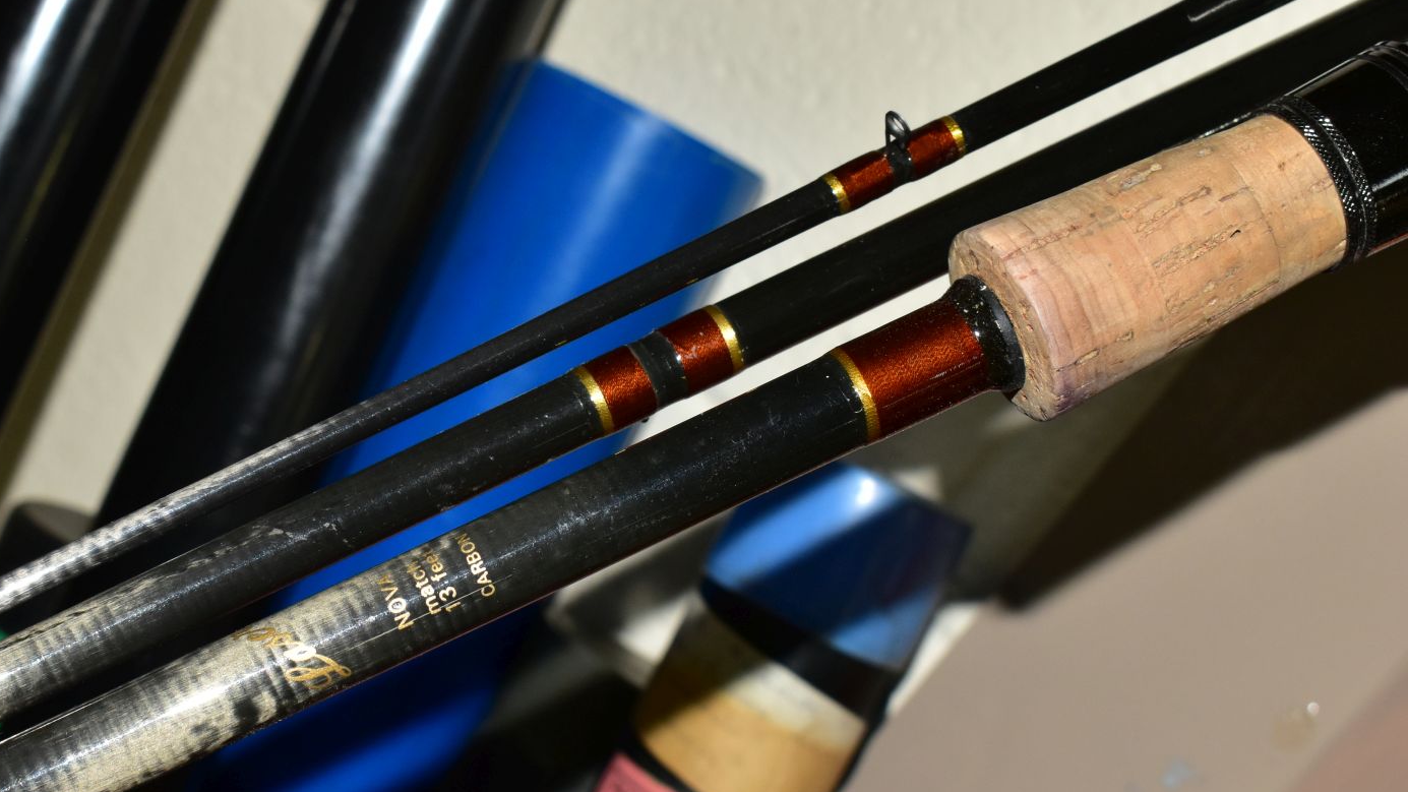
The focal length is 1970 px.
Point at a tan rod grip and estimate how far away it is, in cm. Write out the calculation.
Pixel: (1152, 257)
Edges: (1014, 319), (1328, 177)
Apparent size = √((1328 − 1014)² + (319 − 177)²) = 345 px
Real size ≈ 5.2 cm
Distance = focal length × real size / apparent size = 1970 × 5.2 / 345 = 29.7 cm
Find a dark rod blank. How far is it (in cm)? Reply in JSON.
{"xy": [465, 577], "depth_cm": 28.7}
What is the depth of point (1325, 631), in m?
0.40
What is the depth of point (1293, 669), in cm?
39.7
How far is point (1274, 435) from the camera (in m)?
0.43
